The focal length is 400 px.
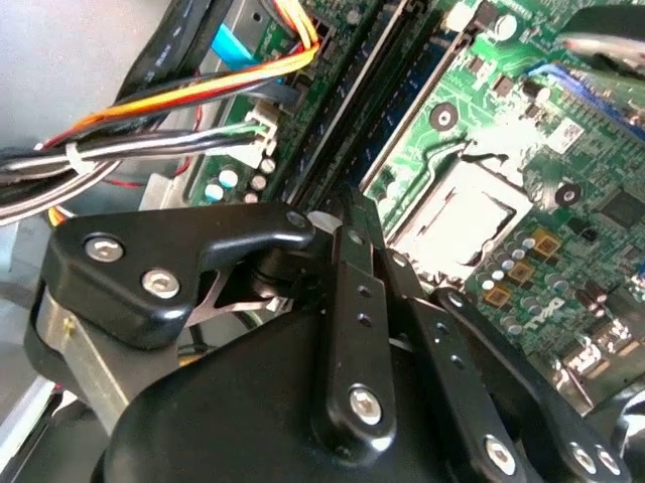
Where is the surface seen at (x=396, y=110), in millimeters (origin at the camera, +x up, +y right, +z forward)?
(48, 28, 150)

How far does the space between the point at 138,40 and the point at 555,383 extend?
0.954ft

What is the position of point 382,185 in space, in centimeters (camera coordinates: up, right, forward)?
(2.4, 2.8, 18.2)

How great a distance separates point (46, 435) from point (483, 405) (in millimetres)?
227

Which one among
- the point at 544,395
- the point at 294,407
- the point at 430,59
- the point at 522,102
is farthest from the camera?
the point at 522,102

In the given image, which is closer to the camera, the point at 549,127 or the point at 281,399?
the point at 281,399

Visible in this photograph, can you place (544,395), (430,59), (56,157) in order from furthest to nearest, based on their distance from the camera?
(430,59)
(56,157)
(544,395)

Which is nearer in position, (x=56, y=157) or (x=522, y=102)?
(x=56, y=157)

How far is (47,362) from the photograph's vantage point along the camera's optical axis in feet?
0.259

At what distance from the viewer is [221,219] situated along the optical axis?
0.331 feet

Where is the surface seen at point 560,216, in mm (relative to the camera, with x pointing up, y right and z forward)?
(10, 117, 193)

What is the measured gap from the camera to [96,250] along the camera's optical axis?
0.239ft

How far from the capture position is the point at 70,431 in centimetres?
21.4

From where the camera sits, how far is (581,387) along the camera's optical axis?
240mm

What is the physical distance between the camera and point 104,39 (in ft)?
0.537

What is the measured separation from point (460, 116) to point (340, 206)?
0.066m

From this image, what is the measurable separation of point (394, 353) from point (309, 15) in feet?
0.384

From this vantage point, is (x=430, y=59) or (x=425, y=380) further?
(x=430, y=59)

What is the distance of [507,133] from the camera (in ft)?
0.559

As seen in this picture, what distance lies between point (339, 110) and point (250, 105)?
4.0 cm

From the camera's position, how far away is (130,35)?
0.535ft

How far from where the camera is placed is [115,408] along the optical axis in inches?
2.53

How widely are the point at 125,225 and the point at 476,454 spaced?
7.8 centimetres
